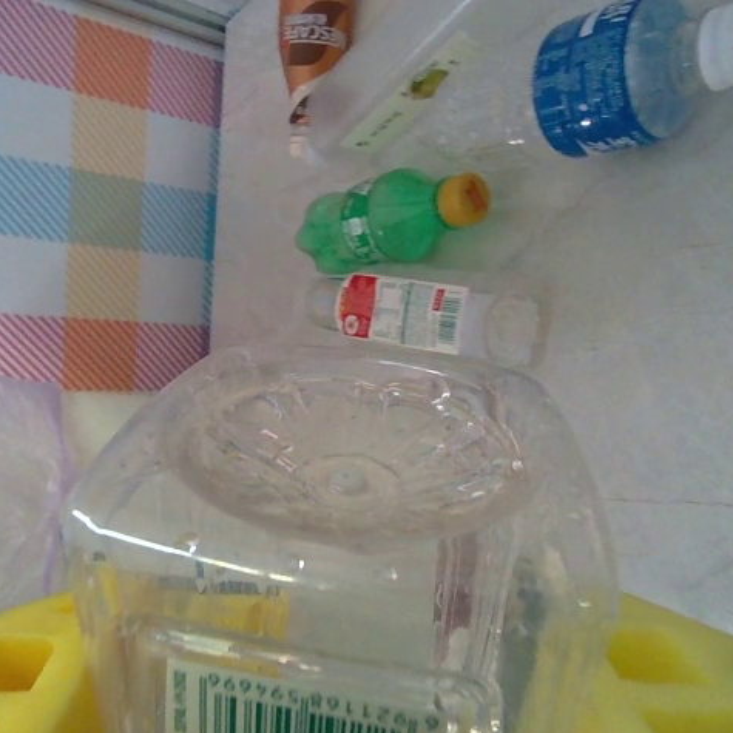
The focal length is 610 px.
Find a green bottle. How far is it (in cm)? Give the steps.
Position in the image: (395, 216)
Endpoints: (378, 177), (408, 262)
Apparent span = √((408 - 378)² + (262 - 177)²) = 90 px
True span ≈ 5.8 cm
Depth = focal length · true span / apparent span = 610 · 5.8 / 90 = 39.3 cm
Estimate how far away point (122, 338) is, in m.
0.752
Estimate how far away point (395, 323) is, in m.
0.372
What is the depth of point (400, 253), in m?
0.399
